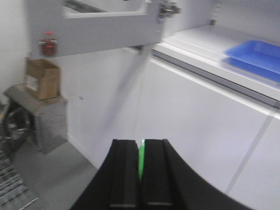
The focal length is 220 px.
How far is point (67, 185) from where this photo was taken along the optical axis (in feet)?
4.348

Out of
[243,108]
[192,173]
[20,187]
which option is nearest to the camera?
[192,173]

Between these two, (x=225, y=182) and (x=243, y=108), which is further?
(x=225, y=182)

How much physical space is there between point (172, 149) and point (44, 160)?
156.2 centimetres

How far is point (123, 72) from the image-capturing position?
0.932m

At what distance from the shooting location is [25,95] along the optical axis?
1.385 meters

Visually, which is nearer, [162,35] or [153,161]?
[153,161]

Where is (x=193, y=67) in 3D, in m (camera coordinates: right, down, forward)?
(0.175, -0.097, 0.712)

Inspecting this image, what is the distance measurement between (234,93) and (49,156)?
1.308 m

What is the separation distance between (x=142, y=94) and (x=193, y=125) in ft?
0.794

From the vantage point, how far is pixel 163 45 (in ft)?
2.497

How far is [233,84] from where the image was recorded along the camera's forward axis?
25.13 inches

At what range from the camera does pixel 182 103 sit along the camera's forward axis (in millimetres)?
764

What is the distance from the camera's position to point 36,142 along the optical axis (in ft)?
4.904

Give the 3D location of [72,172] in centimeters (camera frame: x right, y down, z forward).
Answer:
(-43.5, 47.9, 140.5)

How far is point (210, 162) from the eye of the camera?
76.0 centimetres

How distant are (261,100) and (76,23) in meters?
0.525
